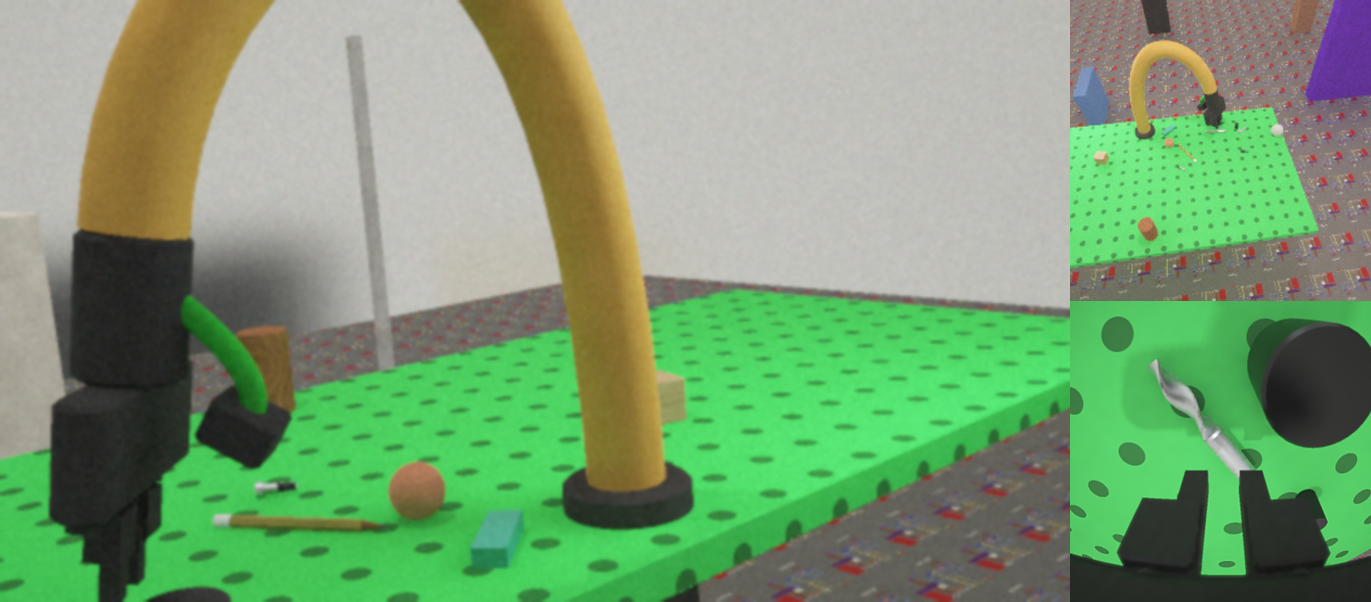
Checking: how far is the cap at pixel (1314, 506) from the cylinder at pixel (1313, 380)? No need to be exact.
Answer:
104 mm
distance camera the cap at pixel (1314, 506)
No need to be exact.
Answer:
140 mm
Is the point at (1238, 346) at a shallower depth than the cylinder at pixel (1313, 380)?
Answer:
no
